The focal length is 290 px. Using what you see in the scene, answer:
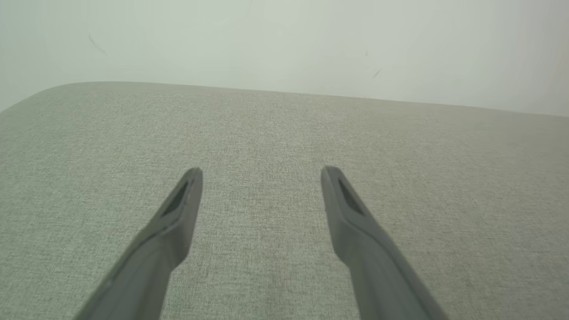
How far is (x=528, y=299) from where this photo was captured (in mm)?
198

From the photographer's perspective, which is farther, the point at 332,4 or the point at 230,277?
the point at 332,4

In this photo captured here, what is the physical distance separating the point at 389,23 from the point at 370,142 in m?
0.371

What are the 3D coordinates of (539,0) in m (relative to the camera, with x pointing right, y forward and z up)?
(0.492, 0.579, 0.307)

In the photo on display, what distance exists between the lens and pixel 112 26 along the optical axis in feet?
1.734

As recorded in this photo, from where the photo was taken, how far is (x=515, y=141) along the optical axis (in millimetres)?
386

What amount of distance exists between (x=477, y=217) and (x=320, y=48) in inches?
17.69

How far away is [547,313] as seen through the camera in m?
0.191

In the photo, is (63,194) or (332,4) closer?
(63,194)

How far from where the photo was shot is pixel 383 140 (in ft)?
1.105

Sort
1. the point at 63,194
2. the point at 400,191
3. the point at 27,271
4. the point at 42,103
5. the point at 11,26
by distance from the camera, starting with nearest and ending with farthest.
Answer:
the point at 27,271
the point at 63,194
the point at 400,191
the point at 42,103
the point at 11,26

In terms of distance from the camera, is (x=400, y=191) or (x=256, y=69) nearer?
(x=400, y=191)

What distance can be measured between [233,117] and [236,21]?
299mm

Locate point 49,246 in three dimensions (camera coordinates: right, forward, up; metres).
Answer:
(-0.161, 0.179, -0.059)

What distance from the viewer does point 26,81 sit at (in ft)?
1.835

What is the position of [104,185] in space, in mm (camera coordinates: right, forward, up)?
(-151, 228, -21)

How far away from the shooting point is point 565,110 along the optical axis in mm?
696

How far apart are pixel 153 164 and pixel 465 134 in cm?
37.2

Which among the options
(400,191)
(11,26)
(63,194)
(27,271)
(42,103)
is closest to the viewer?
(27,271)

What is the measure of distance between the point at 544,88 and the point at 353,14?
0.474 metres

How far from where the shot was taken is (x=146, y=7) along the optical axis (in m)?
0.521

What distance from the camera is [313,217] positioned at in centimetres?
22.7

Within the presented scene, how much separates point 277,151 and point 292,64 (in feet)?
1.216
